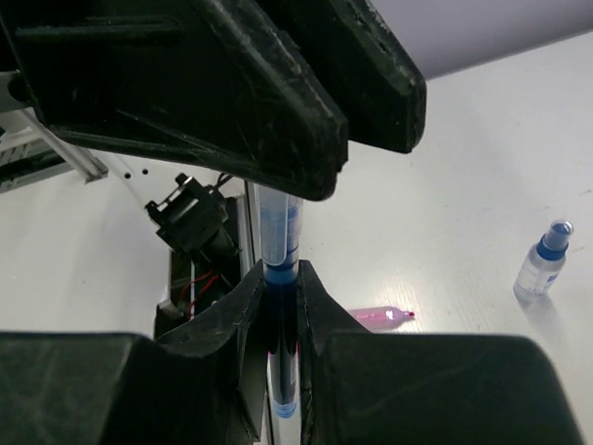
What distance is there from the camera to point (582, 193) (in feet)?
1.555

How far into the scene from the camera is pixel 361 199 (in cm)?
55.7

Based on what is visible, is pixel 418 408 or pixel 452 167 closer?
pixel 418 408

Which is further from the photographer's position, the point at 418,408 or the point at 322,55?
the point at 322,55

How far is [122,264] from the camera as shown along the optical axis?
602mm

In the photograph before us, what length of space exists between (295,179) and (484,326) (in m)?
0.429

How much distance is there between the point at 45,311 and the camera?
0.589 meters

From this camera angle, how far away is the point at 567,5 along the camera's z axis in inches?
25.43

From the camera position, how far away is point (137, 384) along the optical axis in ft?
0.127

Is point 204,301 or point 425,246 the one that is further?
point 204,301

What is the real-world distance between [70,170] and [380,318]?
69.5 cm

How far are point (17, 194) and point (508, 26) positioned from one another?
39.43 inches

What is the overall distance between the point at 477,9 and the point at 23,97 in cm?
72.5

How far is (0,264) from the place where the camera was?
2.220 feet

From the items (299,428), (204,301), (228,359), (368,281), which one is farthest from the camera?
(204,301)

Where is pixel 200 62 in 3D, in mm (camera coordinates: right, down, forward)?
(-17, -28, 66)

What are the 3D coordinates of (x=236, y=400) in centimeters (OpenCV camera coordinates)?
(-1.2, 3.5, 7.5)

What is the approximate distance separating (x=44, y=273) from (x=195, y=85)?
705 millimetres

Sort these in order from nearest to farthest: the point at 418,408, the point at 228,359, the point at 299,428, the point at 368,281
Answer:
the point at 418,408 < the point at 228,359 < the point at 299,428 < the point at 368,281

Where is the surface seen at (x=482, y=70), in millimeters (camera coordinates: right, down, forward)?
(317, -259, 643)

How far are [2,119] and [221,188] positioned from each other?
674 millimetres

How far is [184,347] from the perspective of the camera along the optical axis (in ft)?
0.223

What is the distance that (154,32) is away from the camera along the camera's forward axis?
0.231 ft
